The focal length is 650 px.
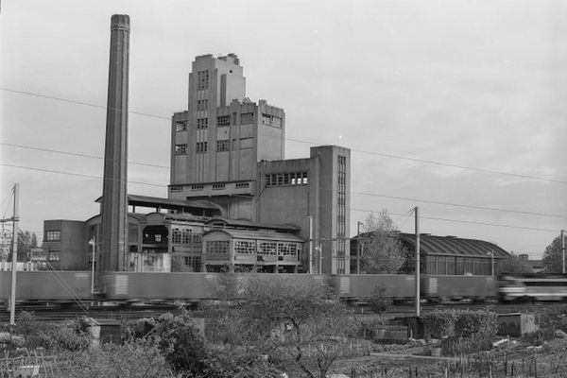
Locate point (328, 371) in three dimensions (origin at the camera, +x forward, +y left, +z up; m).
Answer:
(25.23, -1.74, -7.07)

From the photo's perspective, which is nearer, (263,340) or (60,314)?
(263,340)

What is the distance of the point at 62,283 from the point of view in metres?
54.0

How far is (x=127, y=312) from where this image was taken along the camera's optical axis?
5019 centimetres

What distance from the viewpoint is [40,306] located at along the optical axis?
182 ft

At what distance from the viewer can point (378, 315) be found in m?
51.5

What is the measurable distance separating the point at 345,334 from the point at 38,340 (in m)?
15.1

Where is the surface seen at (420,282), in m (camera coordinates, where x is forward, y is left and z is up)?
(70.62, -14.88, -10.07)

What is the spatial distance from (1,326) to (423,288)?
152 ft

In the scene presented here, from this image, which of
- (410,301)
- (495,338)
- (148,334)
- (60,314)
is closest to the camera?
(148,334)

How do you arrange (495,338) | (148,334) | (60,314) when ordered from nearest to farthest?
(148,334) < (495,338) < (60,314)

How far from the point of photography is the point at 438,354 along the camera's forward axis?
1216 inches

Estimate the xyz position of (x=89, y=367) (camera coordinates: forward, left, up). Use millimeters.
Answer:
(16500, 4909, -4503)

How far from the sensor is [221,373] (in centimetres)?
1988

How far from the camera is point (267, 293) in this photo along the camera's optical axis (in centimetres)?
2812

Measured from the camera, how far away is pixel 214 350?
2122 cm

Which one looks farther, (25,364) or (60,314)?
(60,314)

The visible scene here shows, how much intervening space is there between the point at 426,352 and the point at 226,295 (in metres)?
22.1

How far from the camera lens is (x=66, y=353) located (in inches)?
997

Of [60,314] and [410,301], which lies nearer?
[60,314]

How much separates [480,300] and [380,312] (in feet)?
92.4

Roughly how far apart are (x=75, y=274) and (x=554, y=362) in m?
40.3

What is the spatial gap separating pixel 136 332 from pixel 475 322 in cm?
1994
